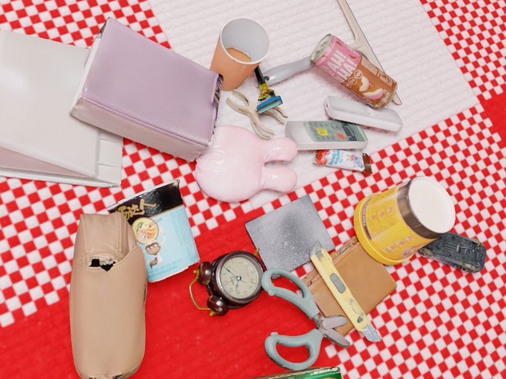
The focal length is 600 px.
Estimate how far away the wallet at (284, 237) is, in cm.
93.0
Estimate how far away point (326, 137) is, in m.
0.973
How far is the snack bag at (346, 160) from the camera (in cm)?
98.8
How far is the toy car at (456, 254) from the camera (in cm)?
98.9
